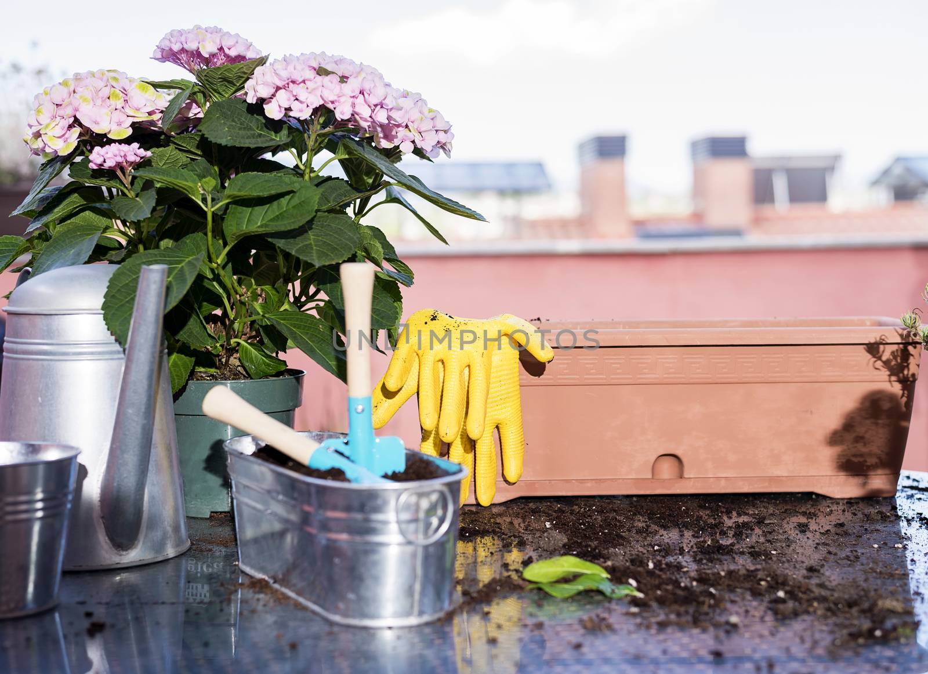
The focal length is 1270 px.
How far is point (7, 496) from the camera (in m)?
0.952
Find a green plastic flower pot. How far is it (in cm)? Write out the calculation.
Position in the image: (216, 432)
Edges: (184, 502), (287, 369)
Size in pixels = √((287 − 184)² + (502 − 369)²) = 168 px
Physical size ≈ 16.3 cm
Distance from the camera = focal length × physical size ÷ size in pixels = 1270 × 16.3 ÷ 168 = 123.2 cm
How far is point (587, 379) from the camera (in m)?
1.306
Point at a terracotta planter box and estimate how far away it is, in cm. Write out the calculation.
Position in the image: (719, 406)
Edges: (526, 421), (912, 392)
Size in pixels = √((912 − 526)² + (421 − 392)²) = 387 px
Physical size ≈ 40.2 cm
Distance from the camera = focal length × physical size ÷ size in pixels = 1270 × 40.2 ÷ 387 = 131.9 cm
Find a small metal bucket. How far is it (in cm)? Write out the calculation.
Position in the image: (349, 539)
Edges: (234, 502), (453, 573)
Size in pixels = √((453 − 234)² + (573 − 502)²) = 230 px
Physical size ≈ 17.4 cm
Distance from the camera = focal length × physical size ÷ size in pixels = 1270 × 17.4 ÷ 230 = 96.1 cm
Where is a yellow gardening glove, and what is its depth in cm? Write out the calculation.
Position in the image: (464, 389)
Edges: (436, 311), (492, 500)
Size in pixels = √((492 − 436)² + (500 − 311)²) = 197 px
Physical size ≈ 19.3 cm
Distance from the camera = focal length × physical size ÷ size in pixels = 1270 × 19.3 ÷ 197 = 124.4 cm
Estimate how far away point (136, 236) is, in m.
1.246
